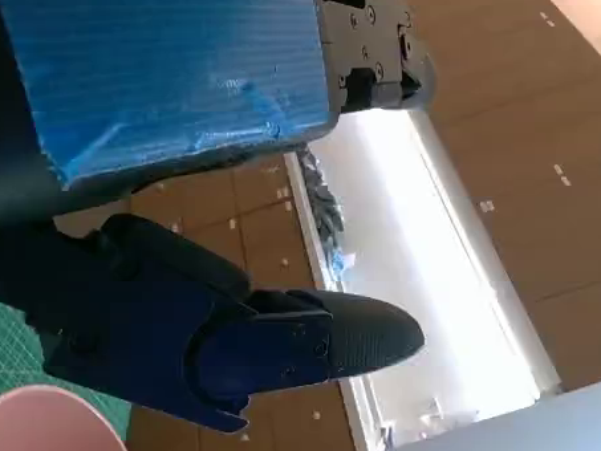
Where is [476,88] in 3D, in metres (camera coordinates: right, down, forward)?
(0.890, -0.692, 2.576)

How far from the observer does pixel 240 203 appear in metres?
2.355

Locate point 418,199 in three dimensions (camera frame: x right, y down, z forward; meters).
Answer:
(0.599, -0.130, 2.601)

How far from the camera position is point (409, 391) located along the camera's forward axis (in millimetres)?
2091

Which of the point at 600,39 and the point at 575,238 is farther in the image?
the point at 600,39

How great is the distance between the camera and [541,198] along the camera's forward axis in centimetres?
211.3

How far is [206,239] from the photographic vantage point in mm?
2260

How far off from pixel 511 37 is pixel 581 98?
0.583m

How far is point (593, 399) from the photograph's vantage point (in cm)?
89.2

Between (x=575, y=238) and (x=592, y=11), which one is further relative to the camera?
(x=592, y=11)

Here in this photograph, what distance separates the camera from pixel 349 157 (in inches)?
114.21

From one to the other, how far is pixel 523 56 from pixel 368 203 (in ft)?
3.621

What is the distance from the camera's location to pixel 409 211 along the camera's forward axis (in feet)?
8.457

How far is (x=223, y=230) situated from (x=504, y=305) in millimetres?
1200

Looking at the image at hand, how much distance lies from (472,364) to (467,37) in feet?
5.827

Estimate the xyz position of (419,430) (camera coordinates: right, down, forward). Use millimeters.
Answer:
(472, 811, 1999)

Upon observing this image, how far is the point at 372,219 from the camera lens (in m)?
2.621

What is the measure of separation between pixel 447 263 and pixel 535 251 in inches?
17.61

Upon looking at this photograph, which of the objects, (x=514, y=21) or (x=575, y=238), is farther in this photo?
(x=514, y=21)

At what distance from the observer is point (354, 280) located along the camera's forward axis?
8.040 feet

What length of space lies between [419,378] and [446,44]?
1811 millimetres
